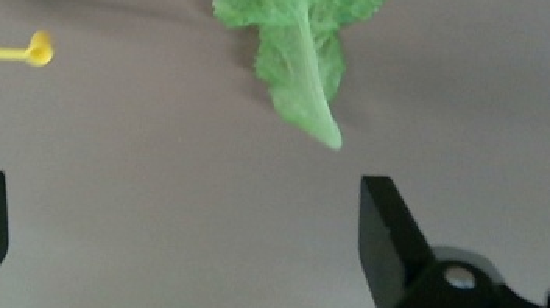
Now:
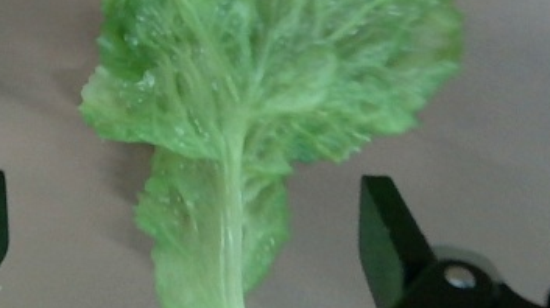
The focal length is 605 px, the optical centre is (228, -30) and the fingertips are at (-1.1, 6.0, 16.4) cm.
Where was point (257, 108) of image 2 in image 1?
out of view
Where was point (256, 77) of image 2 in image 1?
out of view
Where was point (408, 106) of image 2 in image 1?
out of view
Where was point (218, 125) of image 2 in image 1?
[293, 6]
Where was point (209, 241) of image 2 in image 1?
[300, 72]
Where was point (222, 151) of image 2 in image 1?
[297, 20]
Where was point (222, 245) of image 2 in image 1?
[307, 72]
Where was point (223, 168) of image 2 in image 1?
[300, 30]
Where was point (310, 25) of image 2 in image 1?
out of view
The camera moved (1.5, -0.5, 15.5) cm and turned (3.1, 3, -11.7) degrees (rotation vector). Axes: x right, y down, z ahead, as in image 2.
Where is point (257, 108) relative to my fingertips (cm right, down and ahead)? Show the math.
In image 1: out of view, so can't triangulate
Depth ≈ 19.3 cm
Right of the camera = (x − centre x) × depth ÷ focal length = (257 − 228) × 19.3 ÷ 605 = 0.9 cm
Down from the camera = (y − centre y) × depth ÷ focal length = (108 − (-30)) × 19.3 ÷ 605 = 4.4 cm
From the fingertips = (right, down, depth) − fingertips = (0.9, 4.4, 19.3) − (-1.1, 6.0, 16.4) = (2.0, -1.6, 2.9) cm
Between the fingers? no
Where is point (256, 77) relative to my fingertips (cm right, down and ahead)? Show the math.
In image 1: out of view, so can't triangulate
Depth ≈ 19.1 cm
Right of the camera = (x − centre x) × depth ÷ focal length = (256 − 228) × 19.1 ÷ 605 = 0.9 cm
Down from the camera = (y − centre y) × depth ÷ focal length = (77 − (-30)) × 19.1 ÷ 605 = 3.4 cm
From the fingertips = (right, down, depth) − fingertips = (0.9, 3.4, 19.1) − (-1.1, 6.0, 16.4) = (2.0, -2.6, 2.7) cm
Between the fingers? no
